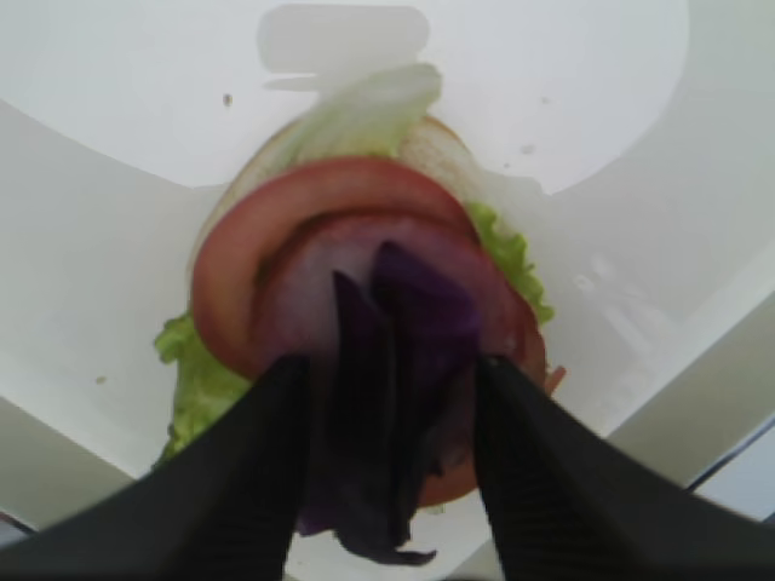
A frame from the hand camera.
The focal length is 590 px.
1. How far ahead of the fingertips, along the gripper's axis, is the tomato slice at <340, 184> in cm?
1.2 cm.
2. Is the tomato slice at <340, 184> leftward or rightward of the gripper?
Left.
